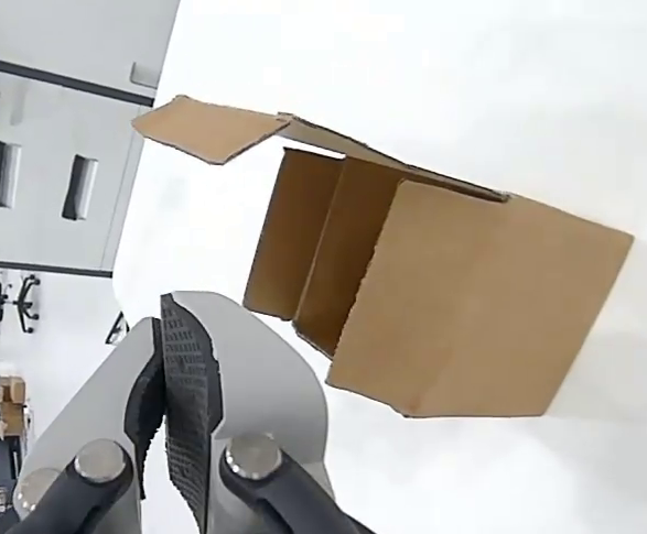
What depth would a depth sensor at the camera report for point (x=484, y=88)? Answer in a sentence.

Point (x=484, y=88) sits about 286 millimeters away.

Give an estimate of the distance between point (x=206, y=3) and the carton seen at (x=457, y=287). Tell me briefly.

~502 millimeters

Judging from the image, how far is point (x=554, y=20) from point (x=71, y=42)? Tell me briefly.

Somewhere around 755 millimeters.

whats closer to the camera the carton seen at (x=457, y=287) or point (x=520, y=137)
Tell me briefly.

Going with the carton seen at (x=457, y=287).

